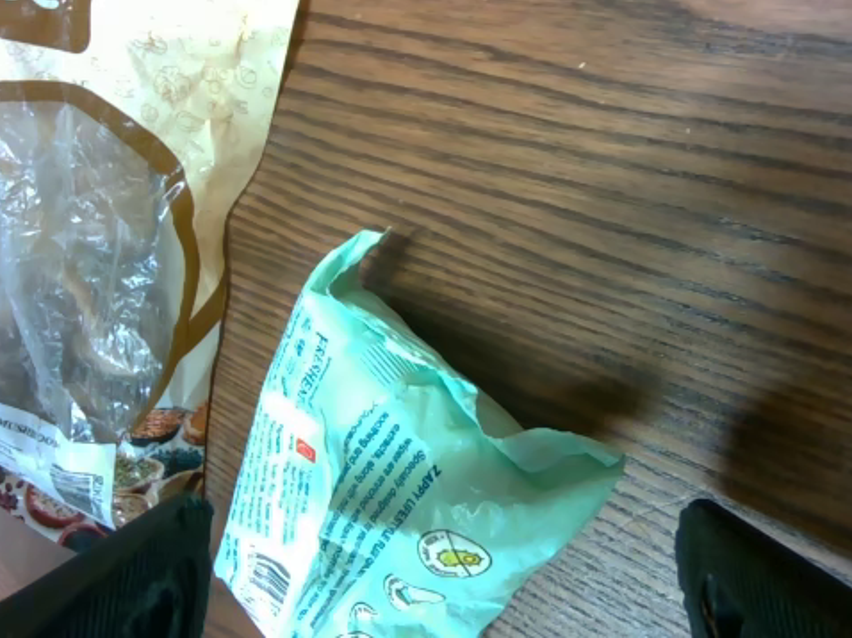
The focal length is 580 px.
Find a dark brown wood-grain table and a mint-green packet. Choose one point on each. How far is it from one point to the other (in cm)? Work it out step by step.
Dark brown wood-grain table: pixel (696, 209), depth ≈ 10.1 cm
Mint-green packet: pixel (409, 496), depth ≈ 9.3 cm
Gap in the image plane ≈ 6.9 cm
Depth gap = 10.1 − 9.3 = 0.8 cm
Distance = √(gap in the image plane² + depth gap²) = √(6.9² + 0.8²) = 6.9 cm
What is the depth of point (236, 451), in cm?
17.9
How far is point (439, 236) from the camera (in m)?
0.130
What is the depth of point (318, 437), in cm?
10.4
